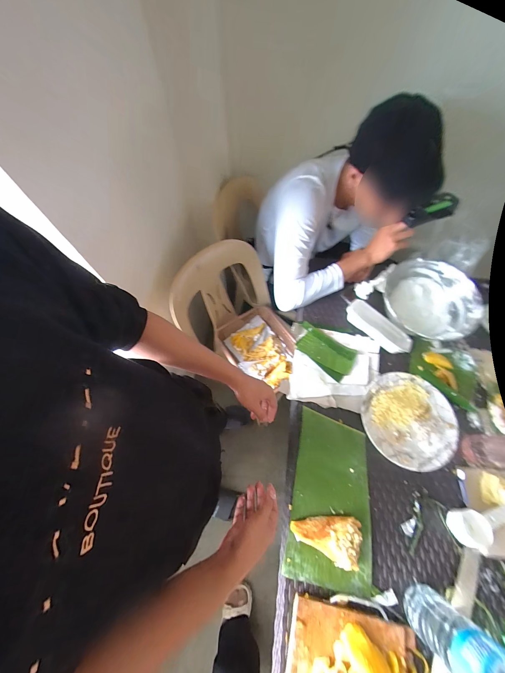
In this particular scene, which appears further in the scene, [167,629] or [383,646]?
[383,646]

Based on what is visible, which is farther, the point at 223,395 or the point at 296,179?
the point at 223,395

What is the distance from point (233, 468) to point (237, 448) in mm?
89

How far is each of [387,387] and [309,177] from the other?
55.7cm

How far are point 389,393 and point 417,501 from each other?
9.24 inches

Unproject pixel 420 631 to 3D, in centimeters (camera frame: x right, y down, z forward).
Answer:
(29.3, 51.4, 42.5)

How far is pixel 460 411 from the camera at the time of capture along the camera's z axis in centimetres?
61.3

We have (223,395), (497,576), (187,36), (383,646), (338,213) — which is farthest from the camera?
(223,395)

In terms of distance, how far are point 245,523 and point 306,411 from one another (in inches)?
11.60

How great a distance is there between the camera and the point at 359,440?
58.3 centimetres

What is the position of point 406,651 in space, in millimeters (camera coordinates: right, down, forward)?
(273, 559, 432)

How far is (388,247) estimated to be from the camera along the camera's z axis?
2.038 feet

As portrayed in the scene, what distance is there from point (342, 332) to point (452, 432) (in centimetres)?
33.8

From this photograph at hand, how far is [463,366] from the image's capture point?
25.47 inches

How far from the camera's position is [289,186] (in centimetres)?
61.2

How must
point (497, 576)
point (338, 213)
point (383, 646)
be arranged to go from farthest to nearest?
point (338, 213) → point (497, 576) → point (383, 646)

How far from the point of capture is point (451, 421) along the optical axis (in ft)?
1.904

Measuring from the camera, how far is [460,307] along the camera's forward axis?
2.108ft

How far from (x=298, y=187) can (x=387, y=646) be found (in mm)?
942

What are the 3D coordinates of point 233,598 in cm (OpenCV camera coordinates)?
(-7.2, 102.3, 95.1)

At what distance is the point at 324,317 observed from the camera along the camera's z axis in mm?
707

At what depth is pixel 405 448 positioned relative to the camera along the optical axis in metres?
0.567

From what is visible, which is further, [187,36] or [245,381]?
[245,381]
